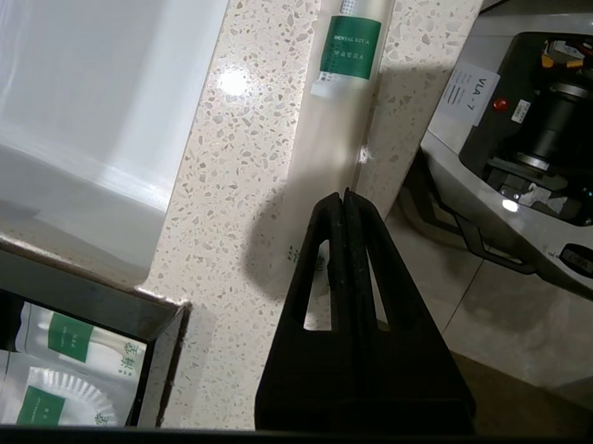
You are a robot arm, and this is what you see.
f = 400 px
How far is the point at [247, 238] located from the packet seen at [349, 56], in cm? Approx. 12.0 cm
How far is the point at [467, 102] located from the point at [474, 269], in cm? Approx. 48.8 cm
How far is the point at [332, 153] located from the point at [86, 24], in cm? Approx. 31.8 cm
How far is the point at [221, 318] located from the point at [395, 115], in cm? Approx. 16.7 cm
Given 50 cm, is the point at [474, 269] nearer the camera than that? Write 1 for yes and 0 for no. 0
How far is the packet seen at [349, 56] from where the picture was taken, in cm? Approx. 20.5 cm
